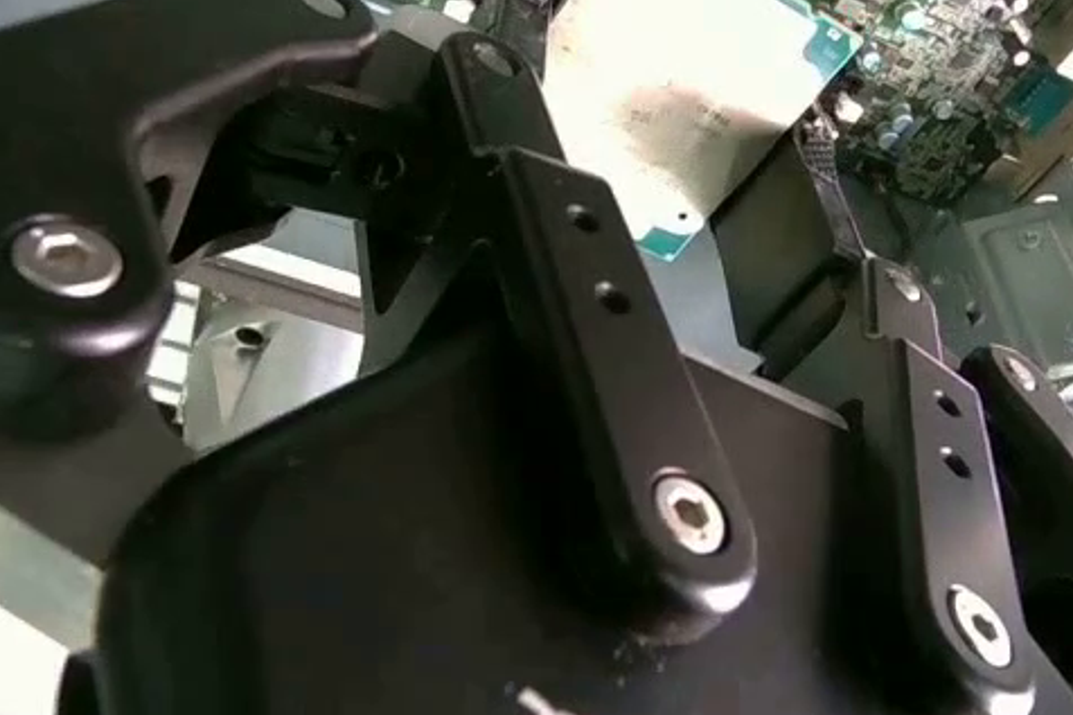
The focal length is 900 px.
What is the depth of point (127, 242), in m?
0.07
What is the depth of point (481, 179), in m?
0.10
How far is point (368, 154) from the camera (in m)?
0.11
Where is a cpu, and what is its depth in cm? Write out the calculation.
Pixel: (690, 71)
Endpoints: (552, 17), (764, 150)
Apparent span = sqrt((764 - 552)^2 + (150 - 17)^2) = 250 px
Physical span ≈ 4.3 cm
Distance from the camera = focal length * physical span / apparent span = 900 * 4.3 / 250 = 15.5 cm
